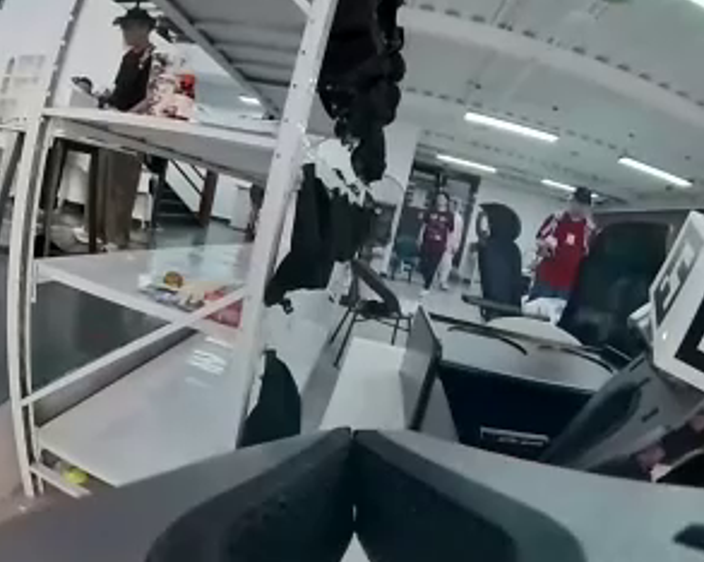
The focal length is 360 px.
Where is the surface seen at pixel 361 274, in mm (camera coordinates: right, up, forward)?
(58, 35, 2155)

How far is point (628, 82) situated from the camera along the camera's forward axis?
2599 millimetres

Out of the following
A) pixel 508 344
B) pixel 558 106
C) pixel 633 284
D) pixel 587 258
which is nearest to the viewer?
pixel 508 344

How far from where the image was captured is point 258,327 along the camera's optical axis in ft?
1.994

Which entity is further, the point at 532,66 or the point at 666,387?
the point at 532,66

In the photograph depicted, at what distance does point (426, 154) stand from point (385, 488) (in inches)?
176.89

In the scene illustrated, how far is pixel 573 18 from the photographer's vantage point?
2.155m

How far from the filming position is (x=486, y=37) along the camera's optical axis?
2658 mm

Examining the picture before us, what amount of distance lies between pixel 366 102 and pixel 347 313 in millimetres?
1743

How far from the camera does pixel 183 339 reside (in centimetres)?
160.5

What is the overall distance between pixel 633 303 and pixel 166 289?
4.291ft

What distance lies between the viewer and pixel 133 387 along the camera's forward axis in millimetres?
1120

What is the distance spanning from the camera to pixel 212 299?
650 mm

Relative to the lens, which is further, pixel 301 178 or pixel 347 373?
pixel 301 178

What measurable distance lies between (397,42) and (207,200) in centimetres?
319.2

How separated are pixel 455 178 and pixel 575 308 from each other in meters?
3.261

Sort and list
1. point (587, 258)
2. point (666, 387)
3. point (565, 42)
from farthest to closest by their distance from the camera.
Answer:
point (565, 42)
point (587, 258)
point (666, 387)

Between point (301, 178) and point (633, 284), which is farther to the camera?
point (633, 284)

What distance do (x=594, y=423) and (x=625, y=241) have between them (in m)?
1.175

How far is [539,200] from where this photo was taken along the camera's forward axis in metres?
4.122

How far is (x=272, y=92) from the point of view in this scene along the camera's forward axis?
5.033 feet

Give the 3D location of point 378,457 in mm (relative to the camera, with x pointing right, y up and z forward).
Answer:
(7, -48, 95)

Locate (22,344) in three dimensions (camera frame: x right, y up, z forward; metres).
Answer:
(-0.763, -0.162, 0.667)
